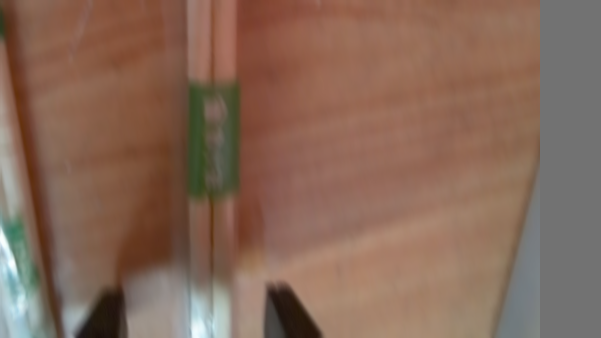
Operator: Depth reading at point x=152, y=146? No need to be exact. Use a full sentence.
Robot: The estimated depth of point x=152, y=146 from the camera is 4 inches.
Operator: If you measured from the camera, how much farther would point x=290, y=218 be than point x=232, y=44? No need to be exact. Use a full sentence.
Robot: The depth offset of point x=290, y=218 relative to point x=232, y=44 is 1 inch.
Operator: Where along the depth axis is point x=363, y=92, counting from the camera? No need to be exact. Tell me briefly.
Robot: Along the camera's viewing axis, point x=363, y=92 is 4 inches out.
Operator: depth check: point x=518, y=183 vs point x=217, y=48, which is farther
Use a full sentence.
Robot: Checking point x=518, y=183 against point x=217, y=48, the farther from the camera turns out to be point x=518, y=183.
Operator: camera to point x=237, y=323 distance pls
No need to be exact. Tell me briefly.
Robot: Point x=237, y=323 lies at roughly 5 inches from the camera.
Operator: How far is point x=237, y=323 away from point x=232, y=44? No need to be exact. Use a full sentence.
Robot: The segment joining point x=237, y=323 and point x=232, y=44 has a length of 3 inches.
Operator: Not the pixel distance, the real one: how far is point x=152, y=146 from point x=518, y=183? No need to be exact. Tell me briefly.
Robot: The distance separating point x=152, y=146 and point x=518, y=183 is roughly 4 inches.
